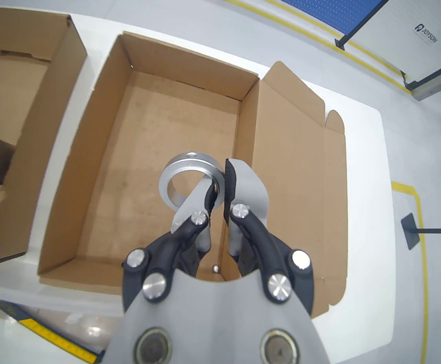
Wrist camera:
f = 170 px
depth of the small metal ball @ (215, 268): 25 cm
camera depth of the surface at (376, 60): 200 cm
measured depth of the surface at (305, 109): 32 cm
